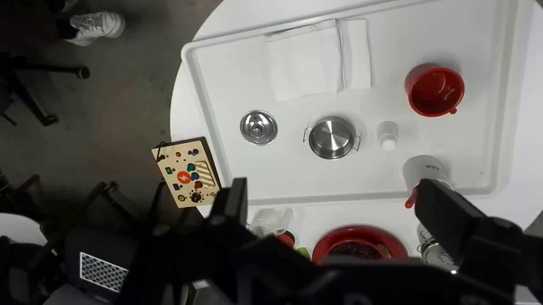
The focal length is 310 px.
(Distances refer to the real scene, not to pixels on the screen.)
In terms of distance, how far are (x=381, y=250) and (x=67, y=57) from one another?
1.687 meters

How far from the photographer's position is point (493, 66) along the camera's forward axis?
591 millimetres

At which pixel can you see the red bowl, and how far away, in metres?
(353, 240), 0.806 metres

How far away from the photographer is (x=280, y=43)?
2.082ft

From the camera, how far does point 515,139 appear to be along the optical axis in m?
0.641

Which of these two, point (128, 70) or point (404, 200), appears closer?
point (404, 200)

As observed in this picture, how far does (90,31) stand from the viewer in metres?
1.203

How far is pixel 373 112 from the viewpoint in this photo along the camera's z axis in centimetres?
68.1

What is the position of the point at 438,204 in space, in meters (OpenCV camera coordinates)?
(0.075, 0.023, 0.141)

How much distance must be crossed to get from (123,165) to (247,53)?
4.828 feet

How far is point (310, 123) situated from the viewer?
0.726 m

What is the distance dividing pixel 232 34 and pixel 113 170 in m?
1.562

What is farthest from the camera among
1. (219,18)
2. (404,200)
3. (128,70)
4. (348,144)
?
(128,70)

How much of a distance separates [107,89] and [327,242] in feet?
4.560

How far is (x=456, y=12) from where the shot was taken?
22.11 inches

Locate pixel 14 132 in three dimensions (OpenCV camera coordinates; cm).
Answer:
(-154.7, -12.2, 187.6)

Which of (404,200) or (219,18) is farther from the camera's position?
(404,200)

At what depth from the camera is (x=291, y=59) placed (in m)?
0.648
